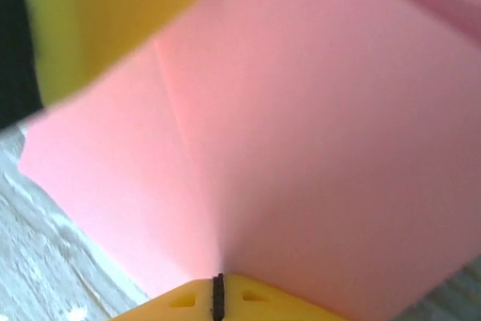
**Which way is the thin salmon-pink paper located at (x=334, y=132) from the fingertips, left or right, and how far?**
Right by 19 millimetres

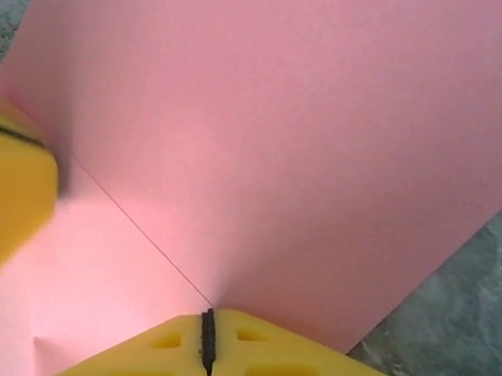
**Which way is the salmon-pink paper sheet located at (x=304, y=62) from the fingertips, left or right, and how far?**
Right by 16 millimetres

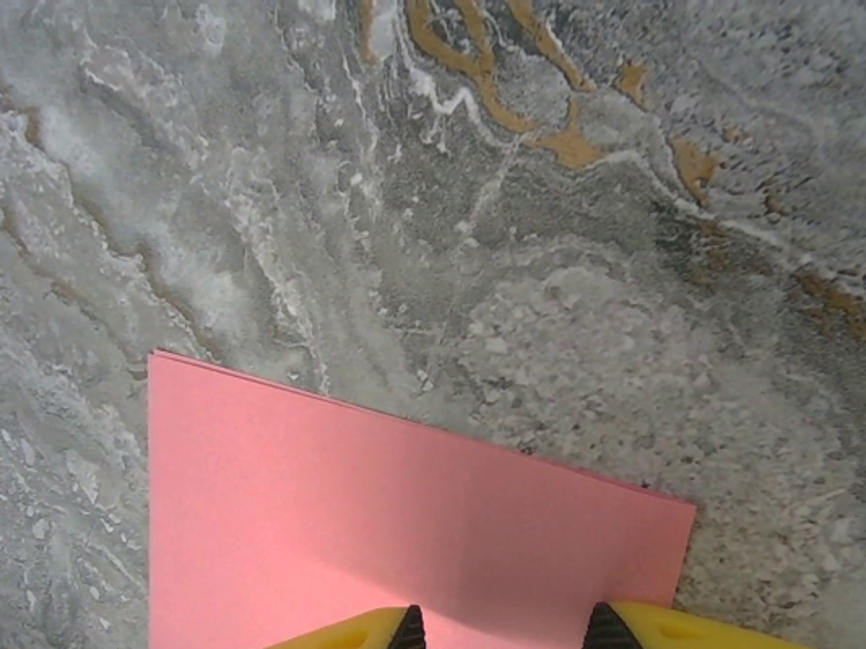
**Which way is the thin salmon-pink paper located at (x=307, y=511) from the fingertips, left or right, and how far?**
Left by 34 millimetres

